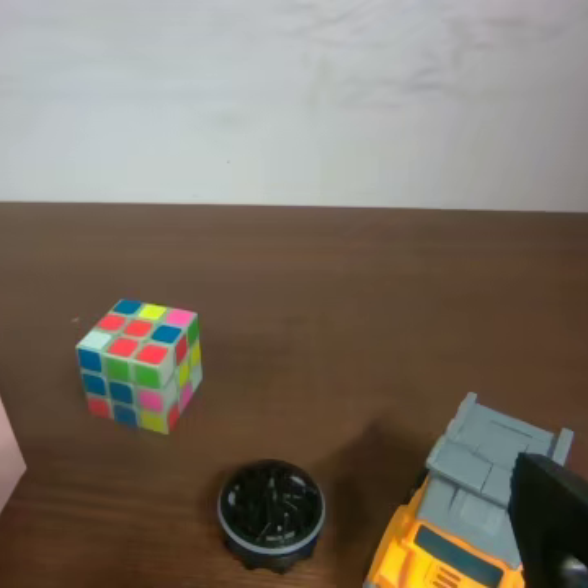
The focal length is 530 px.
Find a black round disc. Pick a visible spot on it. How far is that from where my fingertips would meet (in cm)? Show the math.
Where the fingertips would meet: at (226, 486), depth ≈ 9.5 cm
Black round disc: at (270, 508), depth ≈ 25.4 cm
Forward = object depth - fingertip depth = 25.4 - 9.5 = 15.9 cm
Right of the fingertips ≈ 2.1 cm
Down from the fingertips ≈ 6.9 cm
Distance = √(forward² + right² + down²) = √(15.9² + 2.1² + 6.9²) = 17.5 cm
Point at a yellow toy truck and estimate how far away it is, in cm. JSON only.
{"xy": [463, 516], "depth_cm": 19.7}
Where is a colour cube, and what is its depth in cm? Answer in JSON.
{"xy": [139, 363], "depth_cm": 30.1}
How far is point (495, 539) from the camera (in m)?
0.190
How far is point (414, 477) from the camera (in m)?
0.294
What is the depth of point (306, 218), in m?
0.594
